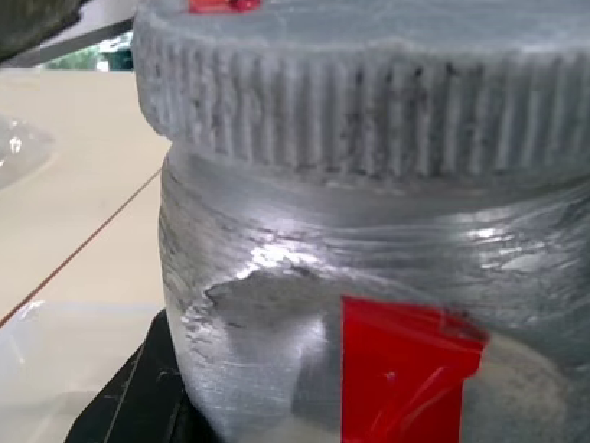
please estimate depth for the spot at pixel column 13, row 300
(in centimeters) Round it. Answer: Its depth is about 30 cm.
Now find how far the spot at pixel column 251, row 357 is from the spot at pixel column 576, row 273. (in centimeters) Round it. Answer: ~3 cm
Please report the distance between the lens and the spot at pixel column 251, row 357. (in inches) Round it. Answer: Somewhere near 2 in.
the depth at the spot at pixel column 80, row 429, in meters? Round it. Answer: 0.06 m, roughly.
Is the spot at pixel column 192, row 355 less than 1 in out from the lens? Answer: no
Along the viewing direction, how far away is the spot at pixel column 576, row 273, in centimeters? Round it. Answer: Around 5 cm.
